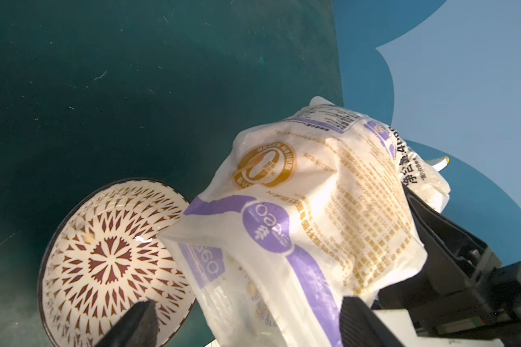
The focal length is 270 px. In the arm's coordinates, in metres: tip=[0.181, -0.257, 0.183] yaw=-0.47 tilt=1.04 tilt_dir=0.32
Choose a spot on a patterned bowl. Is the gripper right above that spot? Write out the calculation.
Patterned bowl: pixel (107, 265)
Where the gripper would land: (83, 251)
Offset right in the image ≈ 0.020 m
Offset up in the image ≈ -0.012 m
Image right, in the arm's axes = (cos(yaw), sin(yaw)) = (cos(-0.47), sin(-0.47)) = (0.892, -0.453)
Image up, in the arm's axes = (-sin(yaw), cos(yaw)) = (0.453, 0.892)
Move = offset right × image right + offset up × image up = 0.020 × (0.892, -0.453) + (-0.012) × (0.453, 0.892) = (0.012, -0.020) m
Goal = tip + move = (0.181, -0.257) + (0.012, -0.020) = (0.193, -0.277) m
Length of the move = √(0.012² + (-0.020)²) = 0.023 m
Lined up (within 0.02 m)? 0.023 ≥ 0.02, so no
